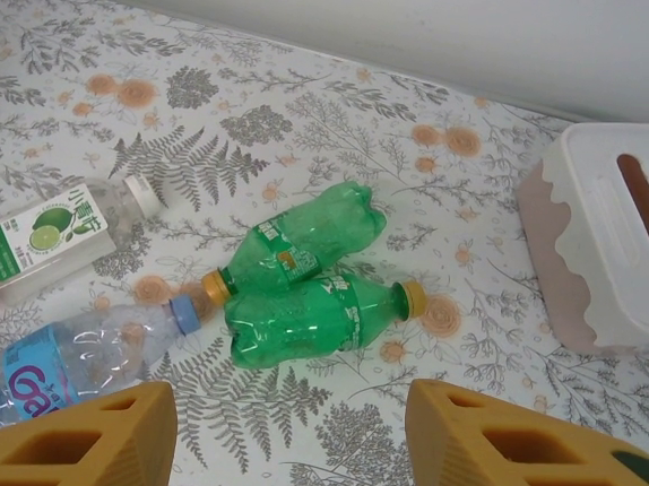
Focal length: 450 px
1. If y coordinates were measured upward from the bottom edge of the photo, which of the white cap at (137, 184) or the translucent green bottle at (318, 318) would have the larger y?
The white cap.
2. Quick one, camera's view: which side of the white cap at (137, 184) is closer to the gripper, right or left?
Right.
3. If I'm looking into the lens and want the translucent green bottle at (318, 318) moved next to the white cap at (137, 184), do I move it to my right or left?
Right.
